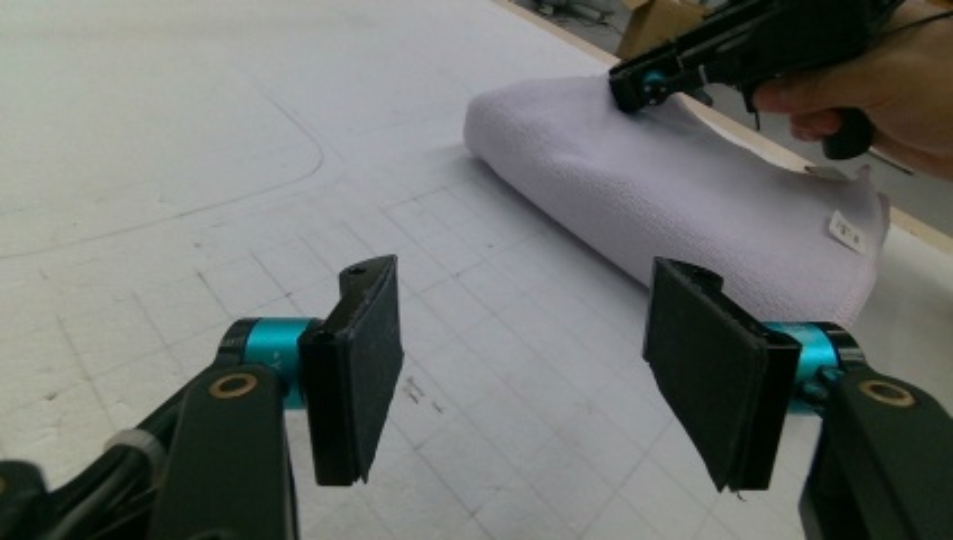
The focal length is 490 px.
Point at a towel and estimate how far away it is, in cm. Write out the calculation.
Pixel: (700, 203)
Opposite edges: (467, 116), (877, 270)
Span in pixels = √((877 - 467)² + (270 - 116)²) = 438 px
Real span ≈ 20.4 cm
Distance = focal length · real span / span in pixels = 490 · 20.4 / 438 = 22.8 cm
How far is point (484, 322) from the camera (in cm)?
18.6
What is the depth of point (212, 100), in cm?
25.1
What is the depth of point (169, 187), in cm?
19.6
